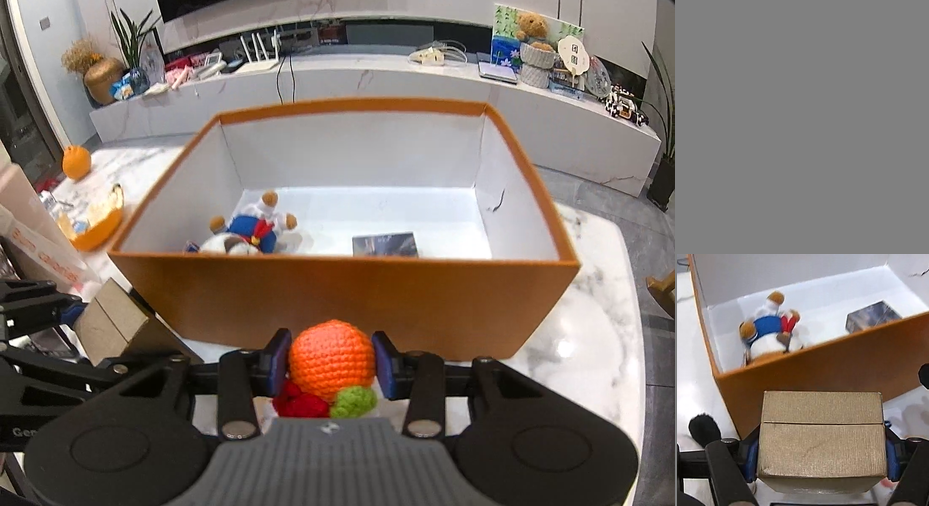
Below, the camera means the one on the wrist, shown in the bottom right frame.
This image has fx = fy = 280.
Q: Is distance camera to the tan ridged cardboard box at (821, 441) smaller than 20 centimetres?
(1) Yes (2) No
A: 1
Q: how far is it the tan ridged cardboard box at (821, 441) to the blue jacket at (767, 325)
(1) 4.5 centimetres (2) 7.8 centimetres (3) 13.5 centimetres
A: 3
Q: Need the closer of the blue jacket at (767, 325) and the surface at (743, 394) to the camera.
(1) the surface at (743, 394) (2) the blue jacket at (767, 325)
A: 1
